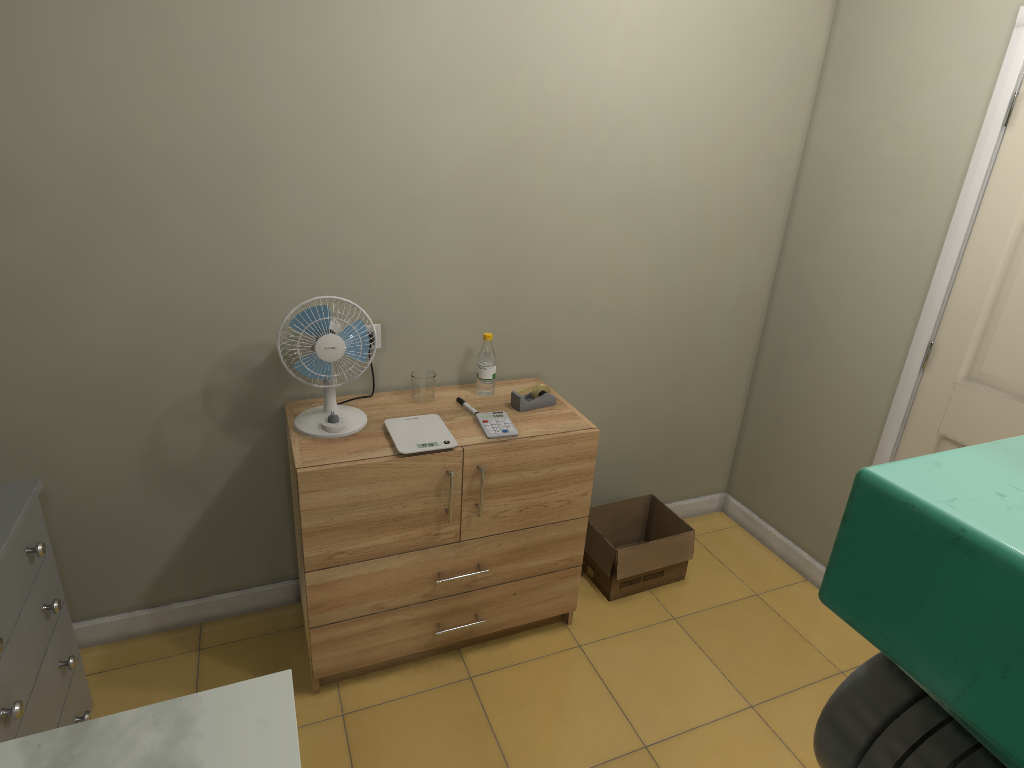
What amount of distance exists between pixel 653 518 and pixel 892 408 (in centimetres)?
100.9

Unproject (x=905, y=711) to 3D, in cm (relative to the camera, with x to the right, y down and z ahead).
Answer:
(21.5, 17.9, 33.2)

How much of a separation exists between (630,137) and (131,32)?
1455 millimetres

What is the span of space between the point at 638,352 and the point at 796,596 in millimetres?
1164

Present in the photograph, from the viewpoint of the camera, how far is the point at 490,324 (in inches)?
83.70

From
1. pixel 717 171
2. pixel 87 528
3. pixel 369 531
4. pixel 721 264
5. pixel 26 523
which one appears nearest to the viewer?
pixel 26 523

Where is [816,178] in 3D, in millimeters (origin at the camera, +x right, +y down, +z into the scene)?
(1168, -789, 2326)

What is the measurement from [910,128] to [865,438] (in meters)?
1.07

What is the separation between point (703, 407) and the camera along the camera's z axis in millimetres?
2682

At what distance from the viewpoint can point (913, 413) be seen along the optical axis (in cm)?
206.3

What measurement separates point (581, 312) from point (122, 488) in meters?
1.61

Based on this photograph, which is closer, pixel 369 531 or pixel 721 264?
pixel 369 531

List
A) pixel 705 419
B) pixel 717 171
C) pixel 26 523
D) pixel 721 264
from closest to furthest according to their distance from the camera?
pixel 26 523
pixel 717 171
pixel 721 264
pixel 705 419

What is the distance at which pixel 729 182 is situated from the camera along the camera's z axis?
2294mm

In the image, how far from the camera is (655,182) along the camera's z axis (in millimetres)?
2171

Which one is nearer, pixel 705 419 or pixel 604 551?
pixel 604 551

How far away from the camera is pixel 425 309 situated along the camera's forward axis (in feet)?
6.60

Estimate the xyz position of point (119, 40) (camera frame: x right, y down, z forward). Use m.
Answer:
(-0.946, -0.828, 1.461)

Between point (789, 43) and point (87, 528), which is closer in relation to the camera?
point (87, 528)

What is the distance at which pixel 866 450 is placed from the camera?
2236mm

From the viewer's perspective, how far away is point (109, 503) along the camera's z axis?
185.1cm

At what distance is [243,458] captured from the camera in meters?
1.96

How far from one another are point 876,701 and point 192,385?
188.7cm
